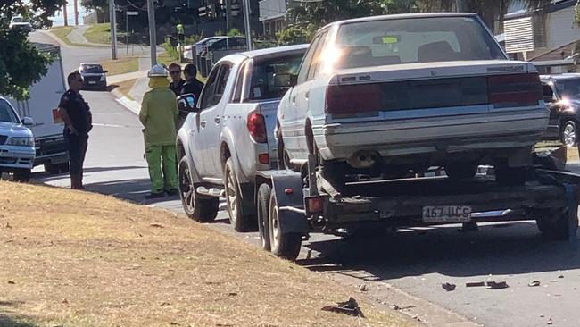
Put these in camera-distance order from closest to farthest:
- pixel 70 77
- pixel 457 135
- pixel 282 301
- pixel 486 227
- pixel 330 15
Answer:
1. pixel 282 301
2. pixel 457 135
3. pixel 486 227
4. pixel 70 77
5. pixel 330 15

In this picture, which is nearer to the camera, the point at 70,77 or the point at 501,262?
the point at 501,262

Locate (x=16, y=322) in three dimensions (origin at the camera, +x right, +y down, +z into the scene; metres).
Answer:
(-1.52, 0.88, 6.78)

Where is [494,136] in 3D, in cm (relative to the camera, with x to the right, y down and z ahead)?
(169, -23, 1012)

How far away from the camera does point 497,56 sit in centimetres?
1086

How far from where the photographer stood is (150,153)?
1745 cm

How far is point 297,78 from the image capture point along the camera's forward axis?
11633 mm

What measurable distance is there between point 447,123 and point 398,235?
3.16 m

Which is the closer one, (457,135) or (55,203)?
(457,135)

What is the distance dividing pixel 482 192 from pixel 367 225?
3.39 ft

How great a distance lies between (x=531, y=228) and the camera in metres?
12.6

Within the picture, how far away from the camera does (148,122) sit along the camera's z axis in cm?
1731

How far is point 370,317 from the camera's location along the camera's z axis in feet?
26.1

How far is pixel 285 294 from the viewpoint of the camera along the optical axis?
27.8 feet

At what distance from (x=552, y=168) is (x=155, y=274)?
434cm

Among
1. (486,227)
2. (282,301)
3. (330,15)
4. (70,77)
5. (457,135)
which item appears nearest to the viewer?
(282,301)

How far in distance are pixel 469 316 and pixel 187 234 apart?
4124 millimetres

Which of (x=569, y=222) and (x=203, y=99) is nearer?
(x=569, y=222)

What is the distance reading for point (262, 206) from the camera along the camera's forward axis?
11578mm

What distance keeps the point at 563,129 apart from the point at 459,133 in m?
18.3

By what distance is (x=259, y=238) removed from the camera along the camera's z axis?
12.9m

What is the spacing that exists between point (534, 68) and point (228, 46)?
4974 cm

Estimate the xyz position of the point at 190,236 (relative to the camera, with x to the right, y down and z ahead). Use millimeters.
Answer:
(-947, 693, 11648)
